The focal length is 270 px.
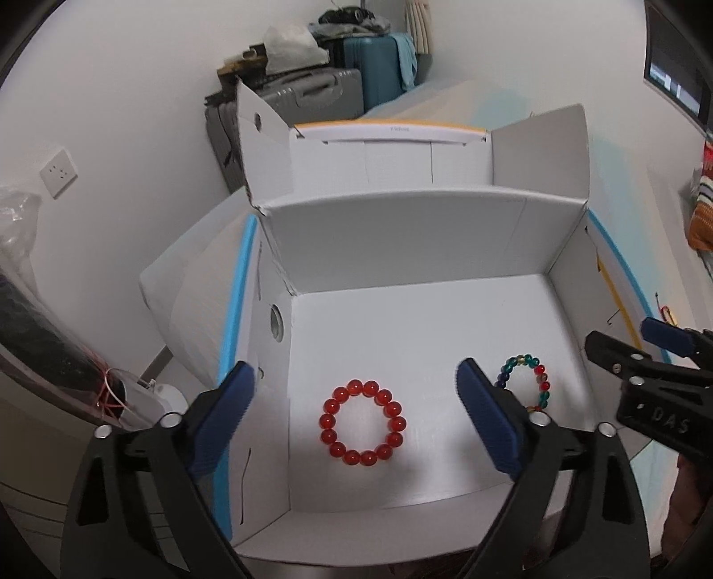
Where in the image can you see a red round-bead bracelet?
(362, 422)

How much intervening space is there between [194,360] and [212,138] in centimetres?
66.2

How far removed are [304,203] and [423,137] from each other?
29.7 cm

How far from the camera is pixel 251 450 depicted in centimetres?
13.8

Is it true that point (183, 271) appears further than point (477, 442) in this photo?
Yes

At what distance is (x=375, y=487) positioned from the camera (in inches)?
7.31

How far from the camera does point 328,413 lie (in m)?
0.219

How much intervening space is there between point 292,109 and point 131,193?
0.483m

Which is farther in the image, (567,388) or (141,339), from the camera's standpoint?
(141,339)

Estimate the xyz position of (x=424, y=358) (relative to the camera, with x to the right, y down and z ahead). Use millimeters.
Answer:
(67, 62, 250)

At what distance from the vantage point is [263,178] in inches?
8.92

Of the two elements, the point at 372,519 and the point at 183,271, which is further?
the point at 183,271

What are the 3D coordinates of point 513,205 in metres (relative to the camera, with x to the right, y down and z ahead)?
(0.147, -0.081, 0.213)

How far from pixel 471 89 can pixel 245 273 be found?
1151 millimetres

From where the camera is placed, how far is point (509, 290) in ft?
0.944

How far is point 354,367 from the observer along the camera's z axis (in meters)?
0.250

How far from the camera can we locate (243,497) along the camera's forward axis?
0.110 meters

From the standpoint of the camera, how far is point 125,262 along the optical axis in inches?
23.04
